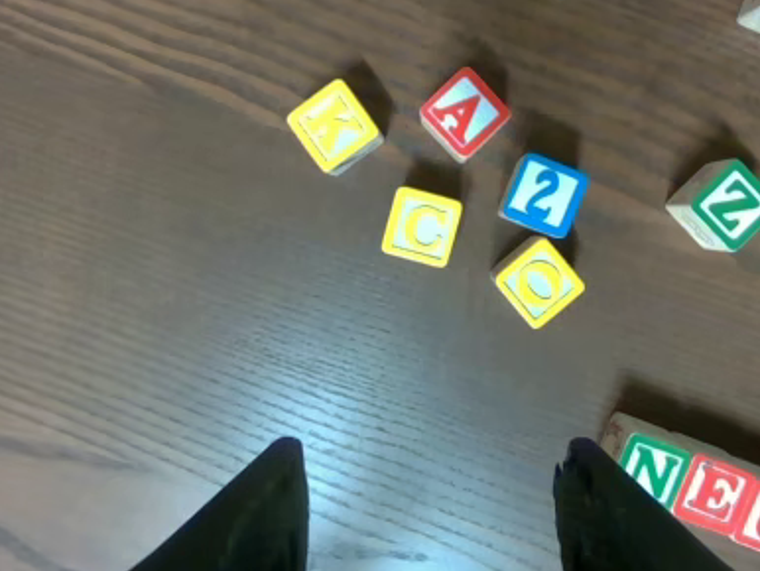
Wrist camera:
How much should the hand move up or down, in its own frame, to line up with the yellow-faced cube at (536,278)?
6.3 centimeters down

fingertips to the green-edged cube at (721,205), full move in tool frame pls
12.9 centimeters right, 3.3 centimeters down and 18.6 centimeters forward

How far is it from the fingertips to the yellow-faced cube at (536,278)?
19.2 centimeters

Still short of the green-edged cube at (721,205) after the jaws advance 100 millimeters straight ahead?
Yes

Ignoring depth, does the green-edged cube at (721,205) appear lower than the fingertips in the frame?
No

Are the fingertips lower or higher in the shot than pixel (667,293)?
Lower

